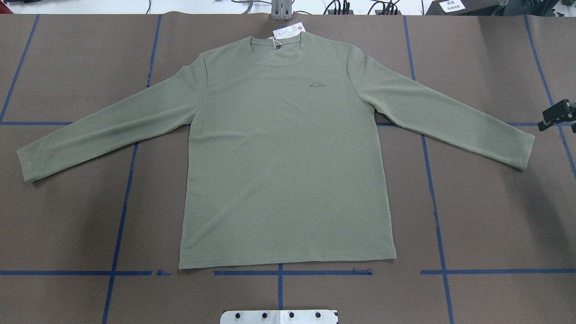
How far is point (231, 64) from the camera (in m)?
0.969
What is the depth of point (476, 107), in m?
0.928
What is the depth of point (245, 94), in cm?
93.1
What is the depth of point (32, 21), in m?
1.022
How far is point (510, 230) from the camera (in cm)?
79.7
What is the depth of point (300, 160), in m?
0.860
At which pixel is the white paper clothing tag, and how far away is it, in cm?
(295, 29), 102.0 cm
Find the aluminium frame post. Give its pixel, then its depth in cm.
(281, 10), 99.0 cm
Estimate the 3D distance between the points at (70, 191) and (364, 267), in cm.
77.5
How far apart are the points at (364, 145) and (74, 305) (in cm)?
81.7
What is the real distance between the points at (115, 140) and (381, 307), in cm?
81.3
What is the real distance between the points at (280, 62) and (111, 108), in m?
0.512
